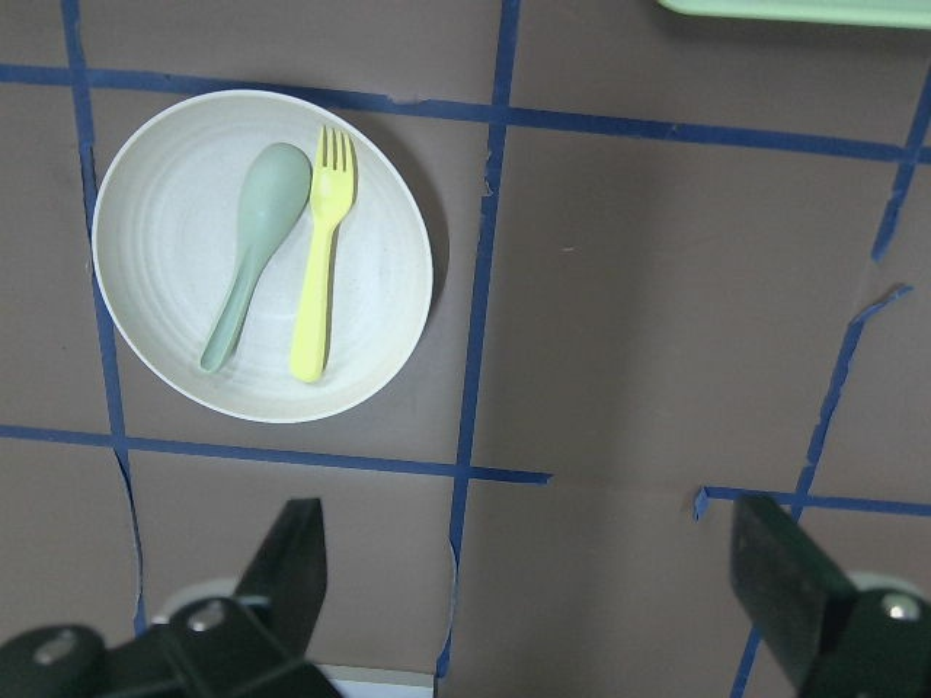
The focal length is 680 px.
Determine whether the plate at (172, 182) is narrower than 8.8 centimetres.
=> no
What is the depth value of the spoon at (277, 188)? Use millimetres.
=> 395
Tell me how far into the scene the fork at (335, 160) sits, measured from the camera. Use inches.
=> 15.2
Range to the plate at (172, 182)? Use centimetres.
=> 39.9
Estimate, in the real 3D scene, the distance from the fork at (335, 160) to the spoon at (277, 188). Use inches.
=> 1.5
